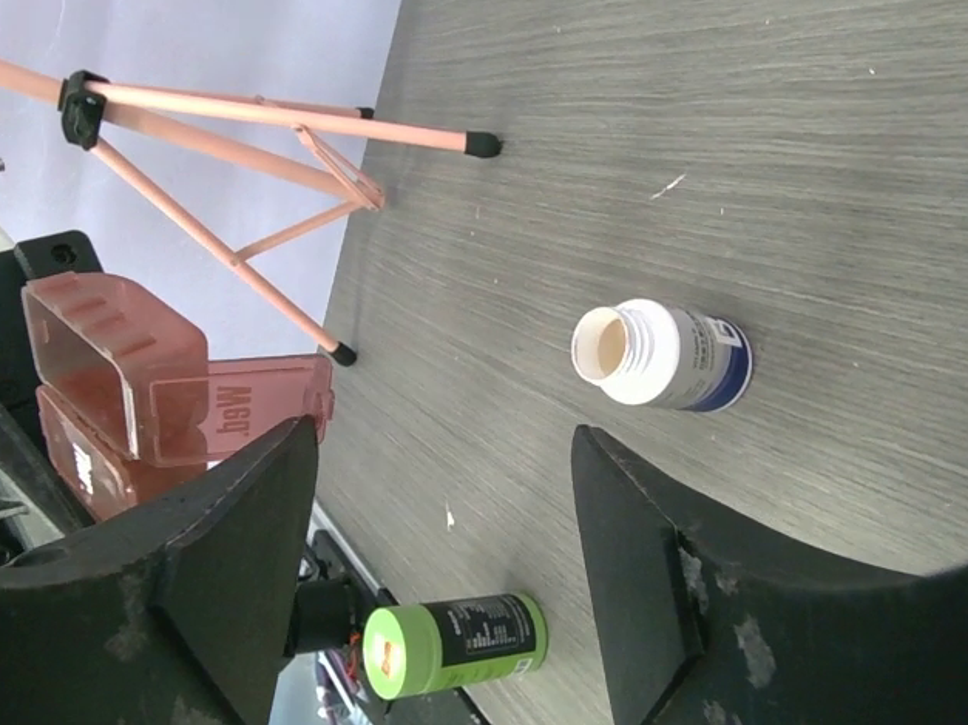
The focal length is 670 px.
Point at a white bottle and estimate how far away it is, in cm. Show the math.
Pixel: (664, 357)
Opposite edges: (657, 404), (666, 308)
Size in the image = sqrt((666 - 657)^2 + (404 - 308)^2) = 96 px
True size: about 4.4 cm
Distance = focal length * true size / size in the image = 670 * 4.4 / 96 = 30.7 cm
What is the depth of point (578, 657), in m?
0.403
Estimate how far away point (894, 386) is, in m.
0.278
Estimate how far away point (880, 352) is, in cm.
28.4
